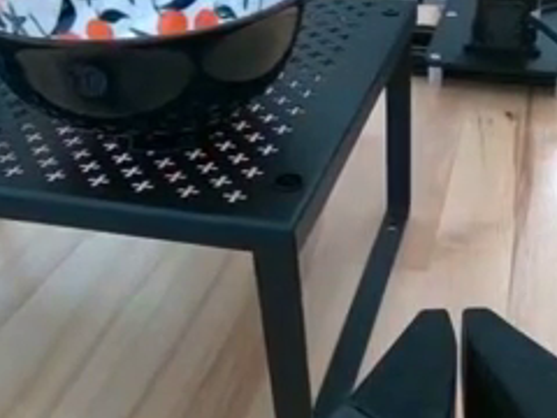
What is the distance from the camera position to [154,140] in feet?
0.934

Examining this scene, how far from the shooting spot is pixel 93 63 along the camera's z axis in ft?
0.752

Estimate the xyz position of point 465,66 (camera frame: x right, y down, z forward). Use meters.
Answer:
(0.158, -0.120, 0.620)

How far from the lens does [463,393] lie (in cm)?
9.4

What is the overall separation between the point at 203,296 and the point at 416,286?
118 millimetres

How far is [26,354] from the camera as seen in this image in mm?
398

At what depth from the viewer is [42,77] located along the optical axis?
0.241 m

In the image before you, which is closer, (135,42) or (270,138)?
(135,42)

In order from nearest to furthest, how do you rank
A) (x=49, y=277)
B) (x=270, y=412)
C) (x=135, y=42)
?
(x=135, y=42)
(x=270, y=412)
(x=49, y=277)

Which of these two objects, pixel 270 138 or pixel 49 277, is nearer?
pixel 270 138

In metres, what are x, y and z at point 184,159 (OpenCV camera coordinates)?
(-0.032, -0.017, 0.272)

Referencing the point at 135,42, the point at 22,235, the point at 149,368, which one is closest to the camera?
the point at 135,42

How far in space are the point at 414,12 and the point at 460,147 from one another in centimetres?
17.4

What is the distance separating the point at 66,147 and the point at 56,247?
20.2 cm

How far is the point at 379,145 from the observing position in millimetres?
551

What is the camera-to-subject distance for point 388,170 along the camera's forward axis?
458 millimetres

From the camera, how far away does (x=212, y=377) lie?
0.371 meters

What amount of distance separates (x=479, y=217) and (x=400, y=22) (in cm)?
15.1

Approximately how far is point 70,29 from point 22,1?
0.072 feet

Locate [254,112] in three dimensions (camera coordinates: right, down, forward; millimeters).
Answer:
(-8, -37, 298)

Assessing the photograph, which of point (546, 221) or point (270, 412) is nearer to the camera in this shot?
point (270, 412)

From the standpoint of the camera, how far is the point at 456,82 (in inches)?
24.93

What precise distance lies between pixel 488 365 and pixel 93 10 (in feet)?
0.896
